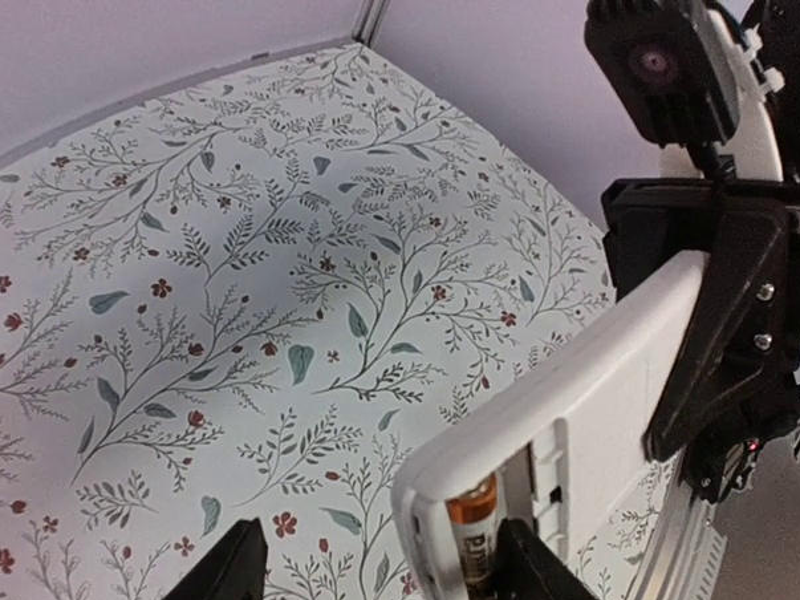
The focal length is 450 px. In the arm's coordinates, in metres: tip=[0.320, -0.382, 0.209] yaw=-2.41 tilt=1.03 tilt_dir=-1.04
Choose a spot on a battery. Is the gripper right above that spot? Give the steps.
Battery: at (471, 511)
Where the gripper would land: (379, 546)
Gap right in the image: about 0.005 m
Gap up in the image: about 0.005 m
Image right, in the arm's axes = (cos(yaw), sin(yaw)) = (cos(-2.41), sin(-2.41)) = (-0.744, -0.668)
Image up, in the arm's axes = (-sin(yaw), cos(yaw)) = (0.668, -0.744)
Move = gap right * image right + gap up * image up = 0.005 * (-0.744, -0.668) + 0.005 * (0.668, -0.744) = (0.000, -0.007) m
New position = tip + move = (0.320, -0.382) + (0.000, -0.007) = (0.320, -0.389) m
Distance to move = sqrt(0.000^2 + (-0.007)^2) = 0.007 m
Lined up (within 0.02 m)? 0.007 < 0.02, so yes
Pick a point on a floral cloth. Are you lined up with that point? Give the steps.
Floral cloth: at (236, 295)
Where the gripper would land: (379, 546)
Gap right in the image: about -0.051 m
Gap up in the image: about 0.193 m
Image right, in the arm's axes = (cos(yaw), sin(yaw)) = (cos(-2.41), sin(-2.41)) = (-0.744, -0.668)
Image up, in the arm's axes = (-sin(yaw), cos(yaw)) = (0.668, -0.744)
Move = gap right * image right + gap up * image up = -0.051 * (-0.744, -0.668) + 0.193 * (0.668, -0.744) = (0.167, -0.110) m
New position = tip + move = (0.320, -0.382) + (0.167, -0.110) = (0.487, -0.492) m
Distance to move = sqrt(0.167^2 + (-0.110)^2) = 0.200 m
Lined up (within 0.02 m)? 0.200 >= 0.02, so no
